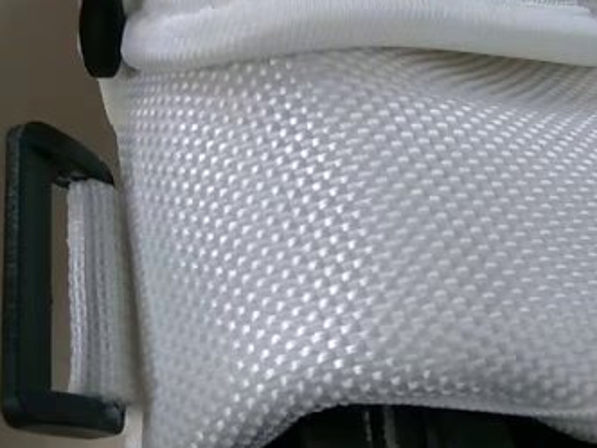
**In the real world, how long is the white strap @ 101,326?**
~2.4 cm.

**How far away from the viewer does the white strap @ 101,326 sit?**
~7.6 cm.

